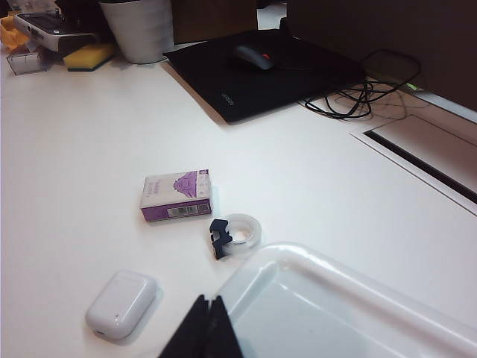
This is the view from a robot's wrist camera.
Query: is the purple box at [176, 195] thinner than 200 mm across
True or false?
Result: true
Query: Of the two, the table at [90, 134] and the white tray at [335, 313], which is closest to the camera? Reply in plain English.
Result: Looking at the table at [90, 134] and the white tray at [335, 313], the camera sits closer to the white tray.
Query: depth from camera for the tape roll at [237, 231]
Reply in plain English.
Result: The camera sees the tape roll at [237, 231] at a depth of 340 mm.
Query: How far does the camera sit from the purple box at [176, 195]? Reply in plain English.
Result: The estimated depth of the purple box at [176, 195] from the camera is 363 mm.
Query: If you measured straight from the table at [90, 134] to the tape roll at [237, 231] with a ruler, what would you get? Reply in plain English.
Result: Taking depth into account, the table at [90, 134] and the tape roll at [237, 231] are 336 mm apart.
